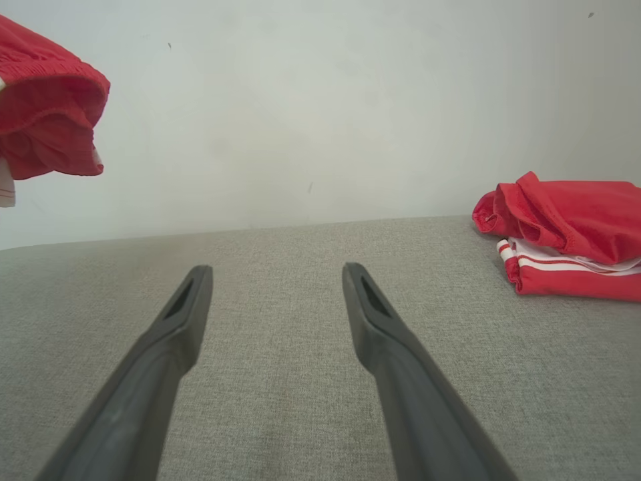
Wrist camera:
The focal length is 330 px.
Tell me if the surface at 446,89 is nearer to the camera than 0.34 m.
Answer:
nope
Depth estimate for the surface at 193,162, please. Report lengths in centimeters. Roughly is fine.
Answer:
~54 cm
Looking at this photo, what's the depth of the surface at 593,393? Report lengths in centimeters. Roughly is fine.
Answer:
~19 cm
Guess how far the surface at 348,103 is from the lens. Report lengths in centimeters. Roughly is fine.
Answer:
~48 cm
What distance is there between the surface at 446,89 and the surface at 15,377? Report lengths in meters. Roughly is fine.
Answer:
~0.56 m
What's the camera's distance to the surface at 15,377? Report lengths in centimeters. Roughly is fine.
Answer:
~22 cm
